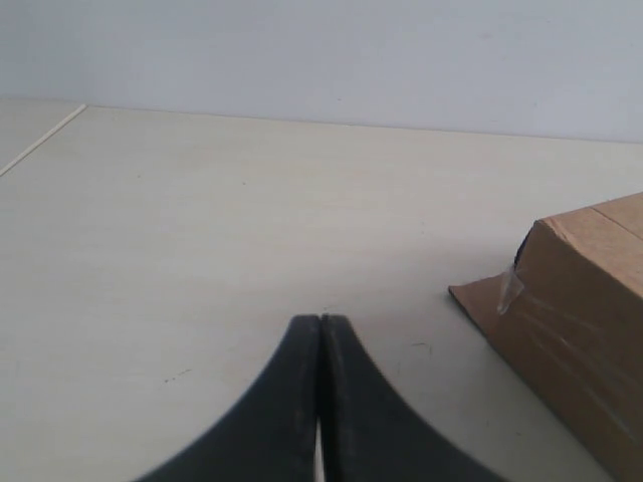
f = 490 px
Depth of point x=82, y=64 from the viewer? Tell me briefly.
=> It's 626 millimeters away.
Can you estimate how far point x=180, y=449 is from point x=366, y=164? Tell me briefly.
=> Around 370 millimeters, point to point.
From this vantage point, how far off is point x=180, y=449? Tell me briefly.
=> Point x=180, y=449 sits about 276 millimeters away.
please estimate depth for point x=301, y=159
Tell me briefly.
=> The depth is 570 millimeters.
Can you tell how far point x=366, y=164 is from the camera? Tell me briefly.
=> Close to 565 millimeters.
